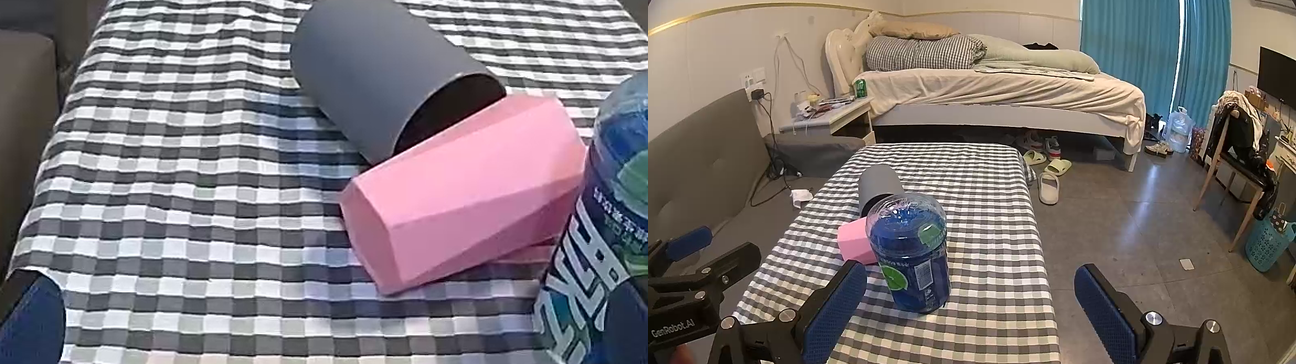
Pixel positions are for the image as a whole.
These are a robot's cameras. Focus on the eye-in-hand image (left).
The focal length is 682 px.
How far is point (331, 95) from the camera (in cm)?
33.2
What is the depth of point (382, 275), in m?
0.265
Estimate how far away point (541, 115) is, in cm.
28.1
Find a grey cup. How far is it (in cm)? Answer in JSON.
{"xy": [390, 72], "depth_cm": 30.8}
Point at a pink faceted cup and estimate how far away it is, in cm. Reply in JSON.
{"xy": [462, 194], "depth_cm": 26.0}
